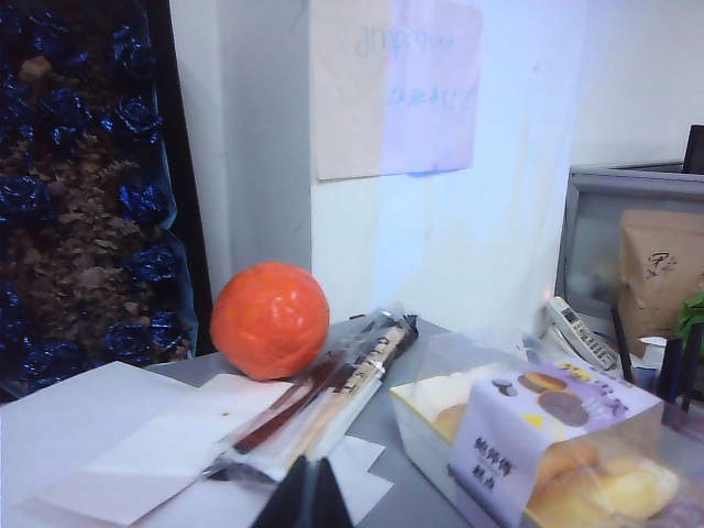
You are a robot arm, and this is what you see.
### Report the distance the orange ball at pixel (270, 319) lies ahead of the fingertips along the gripper's heading. In cm, please. Leave out the unit.
18.3

### Test item: indicate whether the orange ball at pixel (270, 319) is located left or right of the gripper.
left

